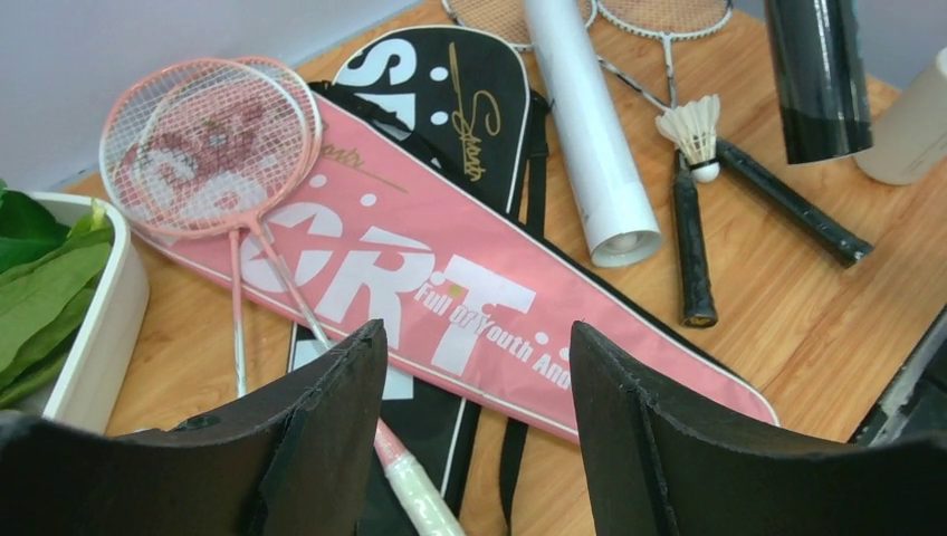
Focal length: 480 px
> Seen through the front of a slide of this image, which side holds the shuttlecock, right or left?
right
> Suppose both were swapped for identical balls at the same spots. Which ball would appear tinier, the white racket handle or the shuttlecock?
the shuttlecock
> Is the shuttlecock inside a full-height crop that spans from the image's left edge to the gripper?
no
> Someone ordered these by distance from the lens, farthest first: the white racket handle, then the shuttlecock. Is that wrong or correct?
wrong
> If the photo is cropped starting at the upper edge, would the white racket handle be removed before the shuttlecock?
no
> If the gripper ignored the item closer to the image's bottom edge, which of the white racket handle or the shuttlecock would it pick?
the shuttlecock
